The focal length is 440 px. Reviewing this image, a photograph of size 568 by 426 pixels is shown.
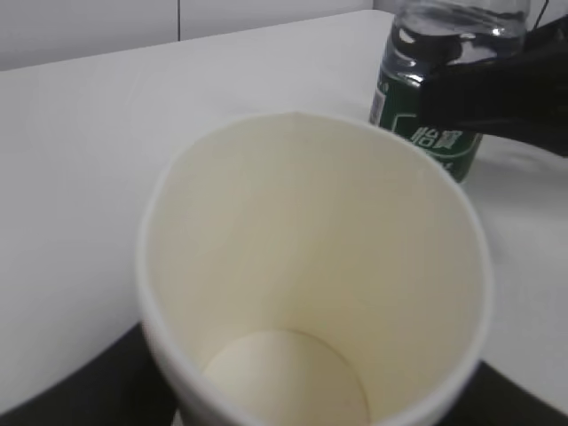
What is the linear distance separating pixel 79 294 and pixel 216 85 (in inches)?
9.11

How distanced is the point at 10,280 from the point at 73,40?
0.864 feet

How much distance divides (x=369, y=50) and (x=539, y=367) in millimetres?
401

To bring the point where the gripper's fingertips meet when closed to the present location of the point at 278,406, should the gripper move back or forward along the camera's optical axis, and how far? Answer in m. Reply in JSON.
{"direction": "forward", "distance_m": 0.024}

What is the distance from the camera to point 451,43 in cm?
22.0

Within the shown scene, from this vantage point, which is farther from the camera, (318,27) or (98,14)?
(318,27)

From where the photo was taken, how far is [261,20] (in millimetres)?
517

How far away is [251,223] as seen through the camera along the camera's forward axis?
12.7 centimetres

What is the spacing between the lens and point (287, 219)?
13.0 centimetres

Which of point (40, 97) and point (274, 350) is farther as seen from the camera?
point (40, 97)

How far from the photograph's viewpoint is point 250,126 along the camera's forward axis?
10.7 cm

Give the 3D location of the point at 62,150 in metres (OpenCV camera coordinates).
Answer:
(-0.129, -0.028, 0.257)

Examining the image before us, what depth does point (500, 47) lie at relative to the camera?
21.9cm

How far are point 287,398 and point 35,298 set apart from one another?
0.343ft

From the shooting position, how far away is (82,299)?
0.573 ft

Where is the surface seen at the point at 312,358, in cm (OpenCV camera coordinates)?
(1.0, 5.7, 15.7)

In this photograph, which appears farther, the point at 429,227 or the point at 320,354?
the point at 320,354

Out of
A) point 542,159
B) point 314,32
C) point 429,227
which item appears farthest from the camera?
point 314,32

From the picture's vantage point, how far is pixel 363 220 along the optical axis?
0.405 ft

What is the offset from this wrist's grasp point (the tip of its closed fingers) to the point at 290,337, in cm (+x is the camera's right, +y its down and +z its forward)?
(0.0, 2.0, 4.1)

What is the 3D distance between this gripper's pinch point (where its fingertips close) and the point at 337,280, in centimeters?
2.6

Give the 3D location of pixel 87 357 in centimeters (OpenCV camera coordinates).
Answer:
(-6.9, 5.6, 15.5)

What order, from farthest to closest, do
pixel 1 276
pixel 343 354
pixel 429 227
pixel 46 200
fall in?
pixel 46 200
pixel 1 276
pixel 343 354
pixel 429 227

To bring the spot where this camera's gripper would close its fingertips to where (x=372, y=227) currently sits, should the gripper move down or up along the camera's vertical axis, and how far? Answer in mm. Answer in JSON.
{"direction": "up", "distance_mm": 24}

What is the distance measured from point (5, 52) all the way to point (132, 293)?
0.870ft

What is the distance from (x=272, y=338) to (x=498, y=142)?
0.913 ft

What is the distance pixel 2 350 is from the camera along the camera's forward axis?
15.2 centimetres
